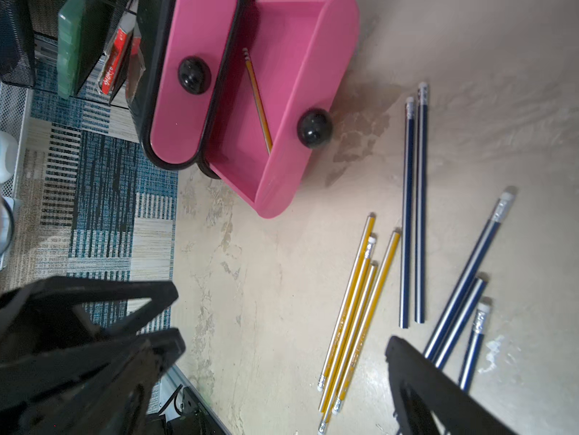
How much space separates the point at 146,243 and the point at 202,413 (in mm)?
461

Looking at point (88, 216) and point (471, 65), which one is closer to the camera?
point (471, 65)

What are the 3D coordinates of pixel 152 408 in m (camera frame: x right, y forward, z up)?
(-0.419, 0.712, -0.541)

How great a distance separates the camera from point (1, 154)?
44.4 cm

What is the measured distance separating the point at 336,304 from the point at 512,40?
0.822 ft

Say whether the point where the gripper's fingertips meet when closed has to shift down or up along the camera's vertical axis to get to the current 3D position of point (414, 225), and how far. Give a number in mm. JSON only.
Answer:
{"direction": "up", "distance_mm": 44}

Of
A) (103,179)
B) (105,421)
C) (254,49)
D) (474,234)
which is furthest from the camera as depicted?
(103,179)

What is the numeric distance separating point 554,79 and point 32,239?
0.90m

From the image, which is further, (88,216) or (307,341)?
(88,216)

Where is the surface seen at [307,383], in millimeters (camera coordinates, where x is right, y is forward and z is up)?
(21, 299, -187)

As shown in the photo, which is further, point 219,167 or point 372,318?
point 219,167

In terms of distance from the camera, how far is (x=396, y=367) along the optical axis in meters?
0.09

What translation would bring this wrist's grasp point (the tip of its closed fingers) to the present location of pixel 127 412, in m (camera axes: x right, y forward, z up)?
(-0.047, -0.018, -0.011)

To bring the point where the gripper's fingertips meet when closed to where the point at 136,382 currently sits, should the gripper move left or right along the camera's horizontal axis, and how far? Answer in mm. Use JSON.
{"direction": "left", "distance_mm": 46}

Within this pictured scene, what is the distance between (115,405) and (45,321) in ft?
0.34

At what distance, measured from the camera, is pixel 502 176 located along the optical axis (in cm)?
18.6

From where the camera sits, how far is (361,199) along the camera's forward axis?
0.26 m

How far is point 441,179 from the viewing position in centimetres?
21.2

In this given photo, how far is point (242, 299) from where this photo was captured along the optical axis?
41.7 cm

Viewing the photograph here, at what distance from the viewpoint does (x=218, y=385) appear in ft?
1.51

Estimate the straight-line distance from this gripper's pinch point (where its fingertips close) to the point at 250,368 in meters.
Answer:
0.35

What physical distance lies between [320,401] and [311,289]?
0.377ft

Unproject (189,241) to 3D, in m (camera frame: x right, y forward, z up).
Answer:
(-0.263, 0.618, -0.058)

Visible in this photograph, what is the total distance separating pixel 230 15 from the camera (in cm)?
23.1

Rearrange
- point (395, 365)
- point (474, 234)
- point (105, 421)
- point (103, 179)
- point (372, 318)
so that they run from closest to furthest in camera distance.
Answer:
point (105, 421), point (395, 365), point (474, 234), point (372, 318), point (103, 179)

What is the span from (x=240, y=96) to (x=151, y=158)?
0.13 m

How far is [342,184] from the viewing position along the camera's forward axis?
28.3 cm
